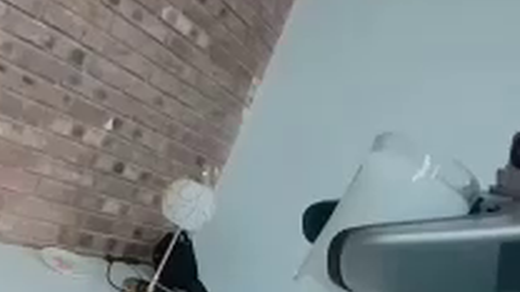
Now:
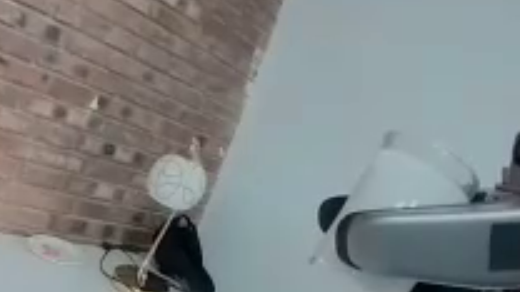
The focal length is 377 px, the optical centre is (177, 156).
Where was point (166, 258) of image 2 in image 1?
[169, 272]
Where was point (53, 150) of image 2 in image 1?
[69, 168]
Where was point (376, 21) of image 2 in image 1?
[367, 62]
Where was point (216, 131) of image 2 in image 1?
[213, 152]
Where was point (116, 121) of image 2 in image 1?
[127, 141]
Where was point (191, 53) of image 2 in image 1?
[197, 80]
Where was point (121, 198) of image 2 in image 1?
[125, 213]
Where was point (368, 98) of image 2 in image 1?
[357, 132]
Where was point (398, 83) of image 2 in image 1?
[384, 121]
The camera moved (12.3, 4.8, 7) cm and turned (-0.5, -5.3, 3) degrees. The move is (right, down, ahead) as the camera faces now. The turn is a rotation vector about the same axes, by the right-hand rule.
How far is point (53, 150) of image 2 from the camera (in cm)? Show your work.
In image 1: (69, 168)
Lens distortion: small
Without the rotation = (69, 168) rotated by (0.5, 5.3, -3) degrees = (107, 169)
Shift in x = 107 − 53 = 54 px
Pixels from centre = 107 − 177 = -70 px
Depth = (focal length × move right − pixels from centre × move ahead) / shift = (377 × 12.3 − (-70) × 7) / 54 = (4637.1 − (-490)) / 54 = 5127.1 / 54 = 94.9 cm
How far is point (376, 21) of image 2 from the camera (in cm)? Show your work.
In image 1: (367, 62)
Lens distortion: too large to triangulate
Depth ≈ 103.9 cm
